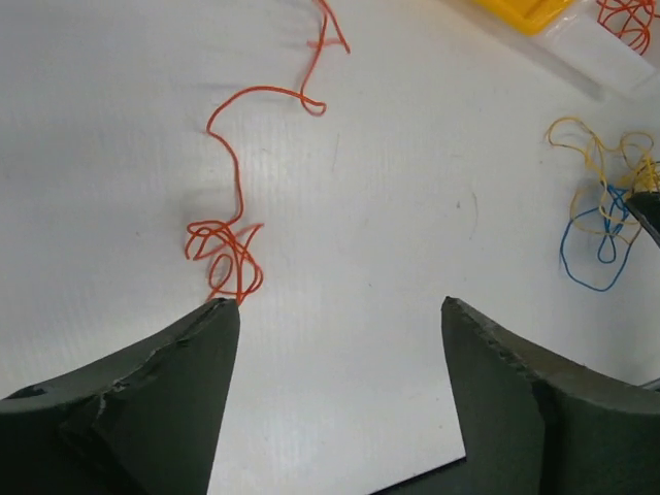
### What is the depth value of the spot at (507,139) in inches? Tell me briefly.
Maybe 13.4 inches.

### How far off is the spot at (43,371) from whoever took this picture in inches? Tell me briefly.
The spot at (43,371) sits about 9.8 inches away.

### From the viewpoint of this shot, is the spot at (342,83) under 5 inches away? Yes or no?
No

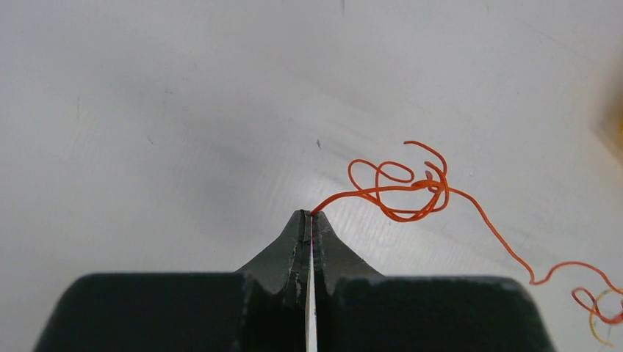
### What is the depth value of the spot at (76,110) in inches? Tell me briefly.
Maybe 9.9 inches.

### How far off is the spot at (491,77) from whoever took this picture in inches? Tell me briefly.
The spot at (491,77) sits about 10.9 inches away.

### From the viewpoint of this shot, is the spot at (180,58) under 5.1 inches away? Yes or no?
No

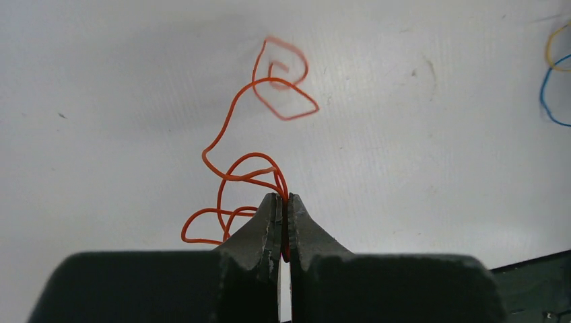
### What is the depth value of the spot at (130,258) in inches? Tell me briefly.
Maybe 1.4 inches.

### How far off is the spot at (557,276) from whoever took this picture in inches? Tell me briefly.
The spot at (557,276) sits about 13.2 inches away.

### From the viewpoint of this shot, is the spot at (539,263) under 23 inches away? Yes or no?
Yes

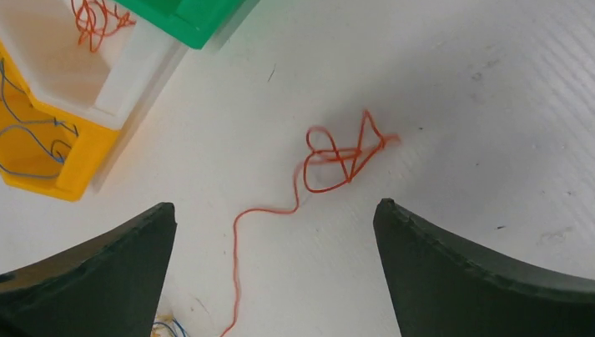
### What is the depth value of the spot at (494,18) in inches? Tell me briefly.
Maybe 7.6 inches.

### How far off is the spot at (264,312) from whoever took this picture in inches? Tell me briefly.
The spot at (264,312) sits about 12.3 inches away.

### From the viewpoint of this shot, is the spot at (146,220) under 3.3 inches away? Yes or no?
No

